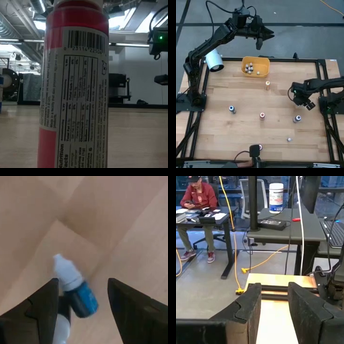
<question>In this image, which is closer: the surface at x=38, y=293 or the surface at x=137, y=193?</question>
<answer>the surface at x=38, y=293</answer>
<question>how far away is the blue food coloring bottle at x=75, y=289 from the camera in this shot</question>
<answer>0.101 metres</answer>
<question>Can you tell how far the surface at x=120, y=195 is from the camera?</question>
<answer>0.114 metres</answer>
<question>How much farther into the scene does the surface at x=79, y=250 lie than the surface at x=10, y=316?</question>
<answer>0.065 metres</answer>
